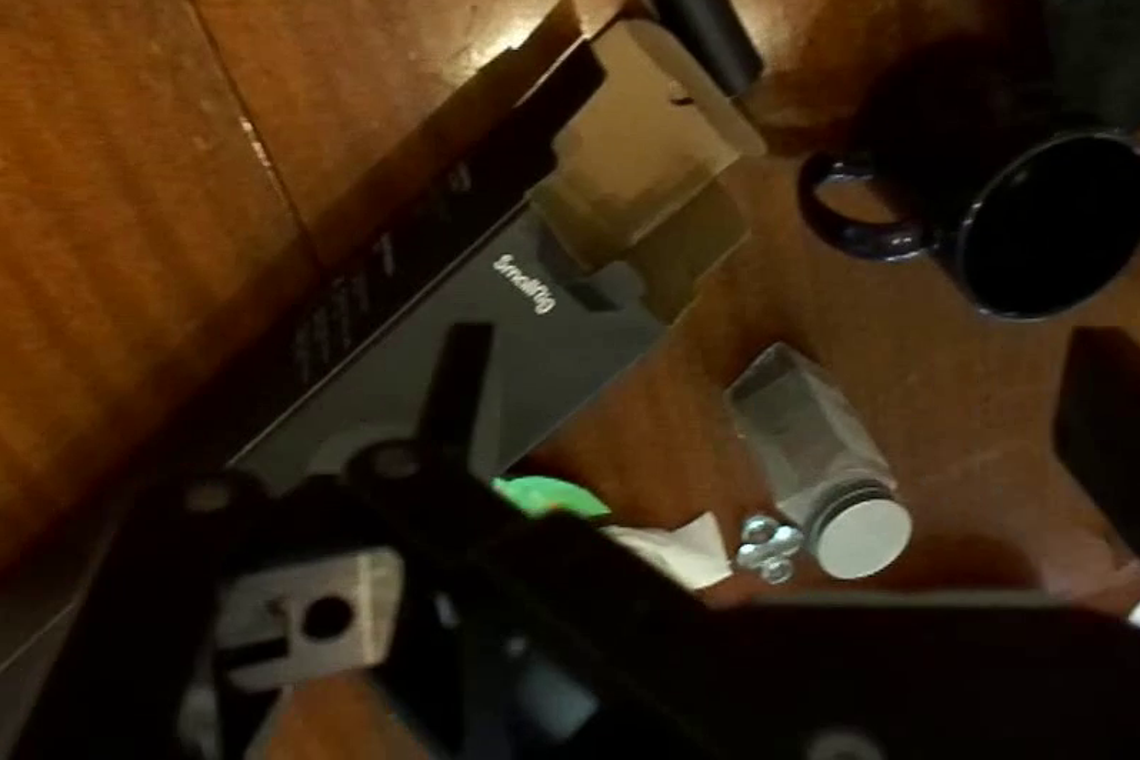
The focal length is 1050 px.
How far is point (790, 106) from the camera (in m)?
0.449
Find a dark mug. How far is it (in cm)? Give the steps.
Location: (990, 162)
Edge pixels: (858, 119), (1127, 260)
Size in the image = √((1127 - 858)² + (260 - 119)²) = 304 px
Real size ≈ 12.1 cm
Distance from the camera = focal length × real size / size in the image = 1050 × 12.1 / 304 = 41.8 cm
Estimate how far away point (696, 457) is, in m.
0.543
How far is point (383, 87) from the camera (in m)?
0.408
